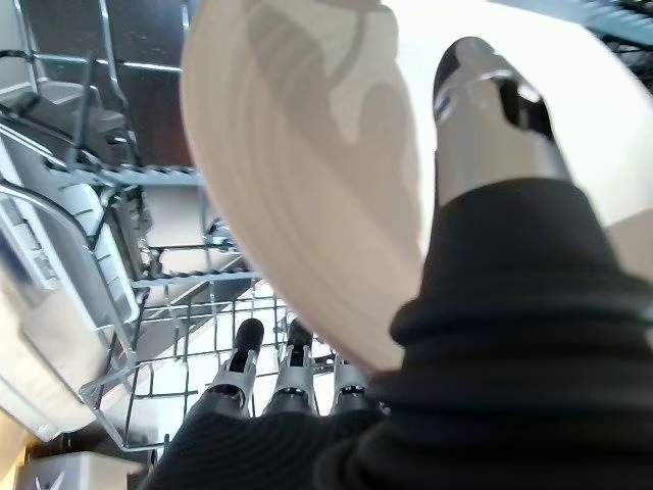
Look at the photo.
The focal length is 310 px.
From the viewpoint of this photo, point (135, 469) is 134.4 centimetres away.
